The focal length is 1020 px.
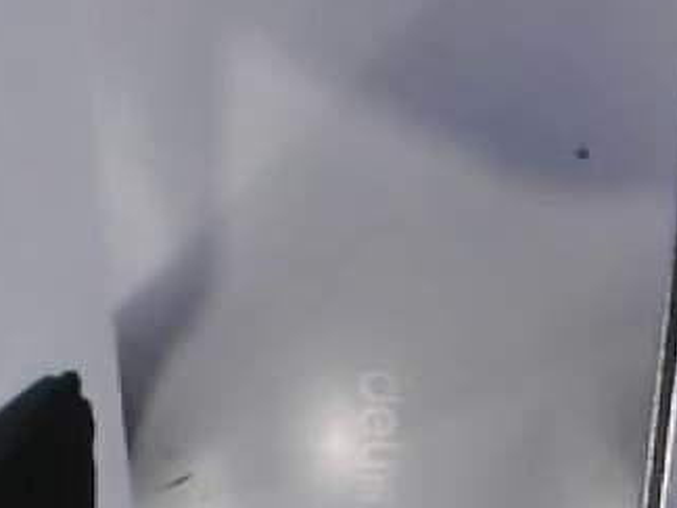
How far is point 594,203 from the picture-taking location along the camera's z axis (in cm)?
10.9

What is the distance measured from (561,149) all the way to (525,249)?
12 mm

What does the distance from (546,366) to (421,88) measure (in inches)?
1.39

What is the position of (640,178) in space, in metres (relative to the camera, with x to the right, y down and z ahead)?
(0.032, -0.008, 0.108)

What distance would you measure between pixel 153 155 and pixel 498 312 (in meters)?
0.042

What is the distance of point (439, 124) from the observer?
109mm

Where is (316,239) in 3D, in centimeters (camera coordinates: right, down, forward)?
(-0.2, -0.2, 11.5)

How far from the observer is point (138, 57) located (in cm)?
11.2

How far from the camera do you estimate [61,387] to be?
11.4 cm

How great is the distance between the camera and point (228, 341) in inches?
4.78

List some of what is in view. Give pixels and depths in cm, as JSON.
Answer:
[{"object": "eraser", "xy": [400, 281], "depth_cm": 11.6}]

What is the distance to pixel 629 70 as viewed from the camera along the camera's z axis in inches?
4.11

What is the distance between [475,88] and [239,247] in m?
0.032

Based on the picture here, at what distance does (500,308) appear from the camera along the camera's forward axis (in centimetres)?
11.5

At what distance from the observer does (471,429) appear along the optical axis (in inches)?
4.79
